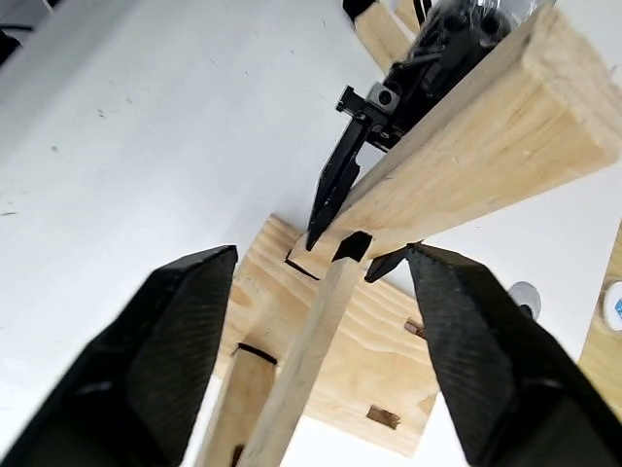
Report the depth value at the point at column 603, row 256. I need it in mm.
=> 427 mm.
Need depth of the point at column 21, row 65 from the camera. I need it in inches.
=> 9.0 in.
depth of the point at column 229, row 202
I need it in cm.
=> 27.2 cm.
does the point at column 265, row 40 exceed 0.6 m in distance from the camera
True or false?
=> False.
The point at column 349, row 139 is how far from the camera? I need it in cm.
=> 16.7 cm.
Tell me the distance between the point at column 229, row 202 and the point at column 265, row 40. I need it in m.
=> 0.165 m.
